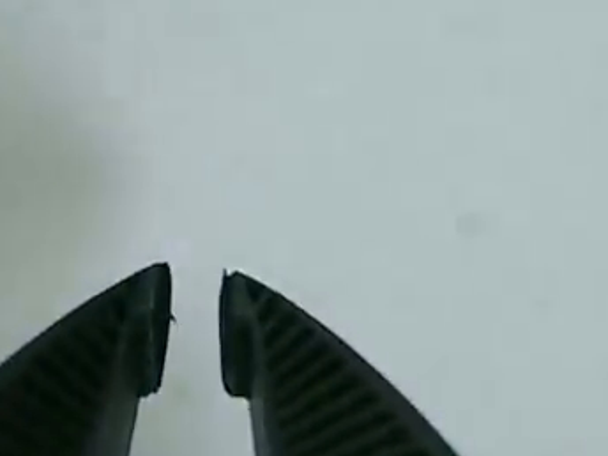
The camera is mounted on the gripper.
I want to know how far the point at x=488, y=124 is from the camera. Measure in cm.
Its depth is about 16.8 centimeters.
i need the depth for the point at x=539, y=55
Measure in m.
The depth is 0.164 meters.
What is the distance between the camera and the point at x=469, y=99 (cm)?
Depth: 16.5 centimeters.
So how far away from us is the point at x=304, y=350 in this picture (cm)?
Maybe 11.5 centimeters.
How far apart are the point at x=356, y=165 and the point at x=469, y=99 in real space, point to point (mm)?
Straight line: 26 millimeters.
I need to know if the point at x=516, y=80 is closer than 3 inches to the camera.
Nope.
